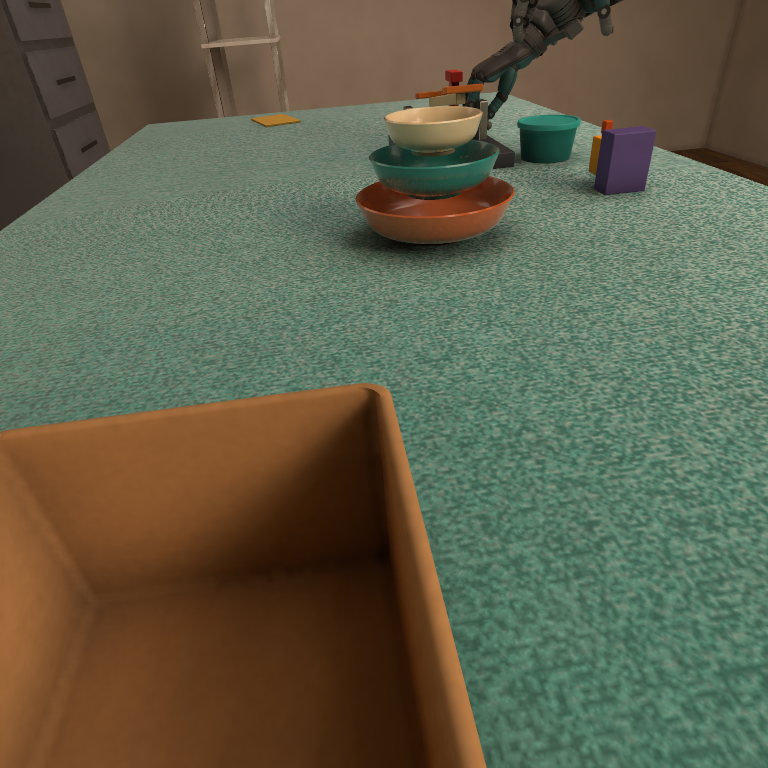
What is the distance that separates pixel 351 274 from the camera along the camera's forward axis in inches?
23.20

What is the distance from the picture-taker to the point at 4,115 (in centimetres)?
238.5

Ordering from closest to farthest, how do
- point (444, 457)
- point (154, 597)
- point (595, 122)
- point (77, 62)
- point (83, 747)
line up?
point (83, 747) < point (154, 597) < point (444, 457) < point (77, 62) < point (595, 122)

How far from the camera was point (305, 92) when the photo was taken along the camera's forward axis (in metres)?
3.441

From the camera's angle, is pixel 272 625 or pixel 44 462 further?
pixel 272 625

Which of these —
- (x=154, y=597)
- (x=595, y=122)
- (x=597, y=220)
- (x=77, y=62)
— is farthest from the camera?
(x=595, y=122)

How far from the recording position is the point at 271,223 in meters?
0.756

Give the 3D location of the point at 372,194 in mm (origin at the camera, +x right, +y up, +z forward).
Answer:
(-15, 244, 694)

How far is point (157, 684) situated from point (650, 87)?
452.6 centimetres

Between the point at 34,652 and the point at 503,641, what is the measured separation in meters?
0.194

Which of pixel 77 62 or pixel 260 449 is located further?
pixel 77 62

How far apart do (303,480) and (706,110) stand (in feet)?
15.525

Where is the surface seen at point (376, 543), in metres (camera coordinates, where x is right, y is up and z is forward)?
(-0.004, -0.080, 0.269)

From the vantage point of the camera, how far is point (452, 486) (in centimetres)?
31.9

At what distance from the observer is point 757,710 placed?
211 mm

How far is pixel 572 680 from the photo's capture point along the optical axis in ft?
0.736

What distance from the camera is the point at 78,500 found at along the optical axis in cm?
22.8

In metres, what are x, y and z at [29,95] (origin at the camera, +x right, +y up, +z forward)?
(-1.548, 1.260, 2.357)

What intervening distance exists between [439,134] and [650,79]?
4.007 metres

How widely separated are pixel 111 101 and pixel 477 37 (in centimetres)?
231.3

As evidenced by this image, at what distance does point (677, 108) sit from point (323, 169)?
387.8 centimetres

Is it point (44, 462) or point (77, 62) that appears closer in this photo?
point (44, 462)

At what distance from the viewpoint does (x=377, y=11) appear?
3.254 meters
